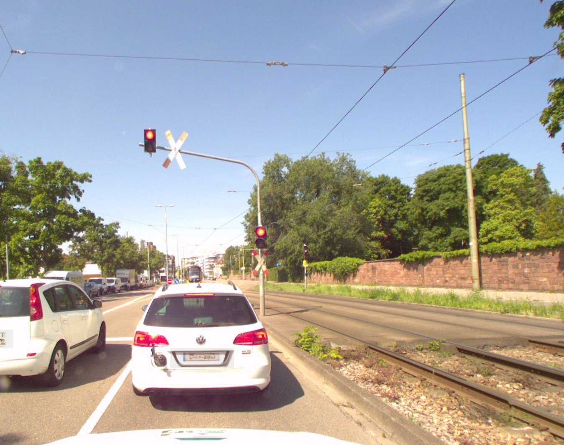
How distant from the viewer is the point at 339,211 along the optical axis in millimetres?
52149

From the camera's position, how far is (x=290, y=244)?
5364cm

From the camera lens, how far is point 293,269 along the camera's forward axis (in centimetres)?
5566

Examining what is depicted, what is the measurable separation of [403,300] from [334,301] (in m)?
3.17

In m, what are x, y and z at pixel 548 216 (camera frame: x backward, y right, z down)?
(-75.65, 40.04, -0.16)

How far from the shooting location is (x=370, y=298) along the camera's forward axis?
20462mm

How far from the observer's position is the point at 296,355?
734 centimetres

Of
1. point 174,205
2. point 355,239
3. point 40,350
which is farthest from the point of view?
point 355,239

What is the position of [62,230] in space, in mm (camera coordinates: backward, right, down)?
(-30161, -17845, 443)

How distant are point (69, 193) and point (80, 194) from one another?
1.12 m

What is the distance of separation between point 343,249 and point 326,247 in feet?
11.0

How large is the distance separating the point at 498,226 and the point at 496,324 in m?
72.6

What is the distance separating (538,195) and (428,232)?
62.2 ft

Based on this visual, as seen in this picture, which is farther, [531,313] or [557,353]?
[531,313]

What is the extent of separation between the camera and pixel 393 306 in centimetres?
1627

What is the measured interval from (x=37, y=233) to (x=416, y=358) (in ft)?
118

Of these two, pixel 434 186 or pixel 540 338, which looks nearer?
pixel 540 338

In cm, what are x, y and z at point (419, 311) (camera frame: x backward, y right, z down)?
(-1440, 430, 295)

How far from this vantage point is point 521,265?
20.9m

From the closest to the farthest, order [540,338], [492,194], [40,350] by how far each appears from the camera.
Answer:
[40,350]
[540,338]
[492,194]

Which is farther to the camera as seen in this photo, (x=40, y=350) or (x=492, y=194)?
(x=492, y=194)

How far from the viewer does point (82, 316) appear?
250 inches

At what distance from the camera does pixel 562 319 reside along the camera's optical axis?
36.4 ft
